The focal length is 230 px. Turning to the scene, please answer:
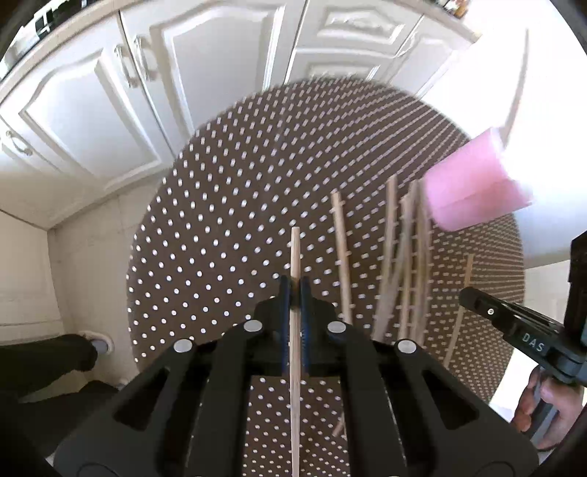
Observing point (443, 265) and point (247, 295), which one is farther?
point (443, 265)

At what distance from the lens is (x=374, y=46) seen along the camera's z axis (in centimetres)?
52.2

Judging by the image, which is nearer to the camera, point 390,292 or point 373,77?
point 390,292

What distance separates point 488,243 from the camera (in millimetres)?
227

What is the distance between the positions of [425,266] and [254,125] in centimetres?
21.1

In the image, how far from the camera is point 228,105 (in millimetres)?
608

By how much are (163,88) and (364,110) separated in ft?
1.659

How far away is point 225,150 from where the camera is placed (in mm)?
180

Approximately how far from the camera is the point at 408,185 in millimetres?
213

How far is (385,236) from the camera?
0.191 m

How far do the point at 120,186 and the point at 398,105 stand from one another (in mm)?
957

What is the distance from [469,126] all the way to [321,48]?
0.775 meters

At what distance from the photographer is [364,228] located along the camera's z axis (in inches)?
7.46

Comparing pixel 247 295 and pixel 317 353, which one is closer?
pixel 317 353

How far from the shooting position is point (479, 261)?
21.6 cm

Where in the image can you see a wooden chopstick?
(295, 253)

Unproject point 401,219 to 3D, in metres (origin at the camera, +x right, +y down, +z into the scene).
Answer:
(0.102, -0.007, 0.199)

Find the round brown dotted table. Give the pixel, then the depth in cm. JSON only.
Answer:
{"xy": [228, 205], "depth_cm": 17.1}

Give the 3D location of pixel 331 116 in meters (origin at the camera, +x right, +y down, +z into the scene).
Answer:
(0.037, -0.114, 0.213)
